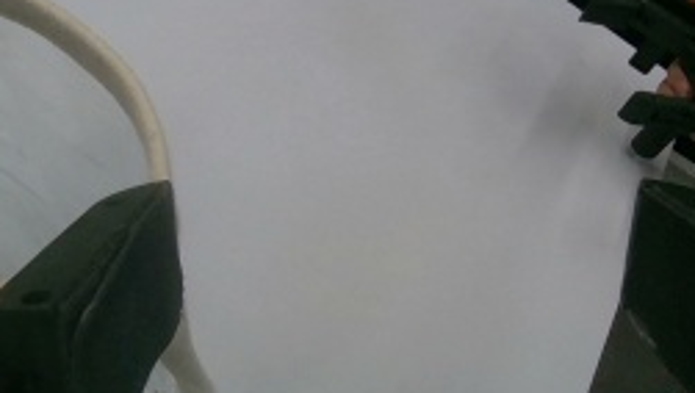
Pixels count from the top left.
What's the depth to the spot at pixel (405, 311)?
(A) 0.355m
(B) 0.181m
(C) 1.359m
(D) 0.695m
A
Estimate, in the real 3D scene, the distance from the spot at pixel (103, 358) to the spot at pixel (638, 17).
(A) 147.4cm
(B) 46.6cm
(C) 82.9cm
B
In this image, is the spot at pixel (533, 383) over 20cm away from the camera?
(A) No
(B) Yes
B
